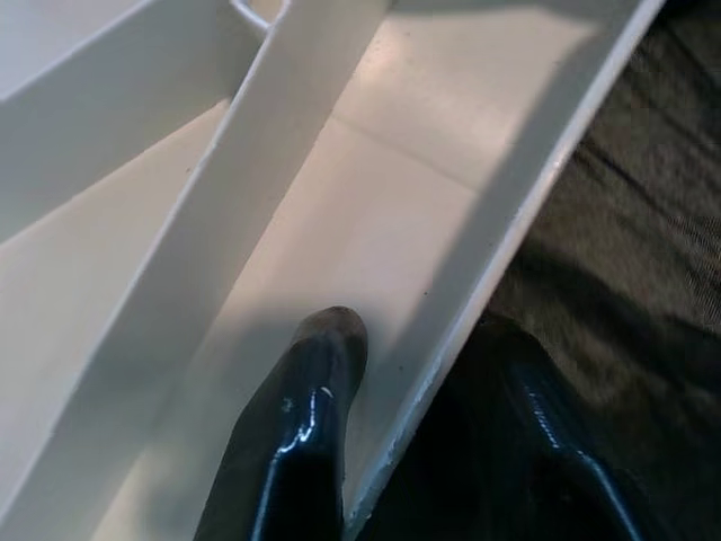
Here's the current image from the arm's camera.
The depth of the spot at pixel (81, 444) is 4.1 inches.
From where the picture was taken, the spot at pixel (580, 53) is about 4.5 inches away.
The camera depth at the spot at pixel (131, 517) is 4.7 inches.
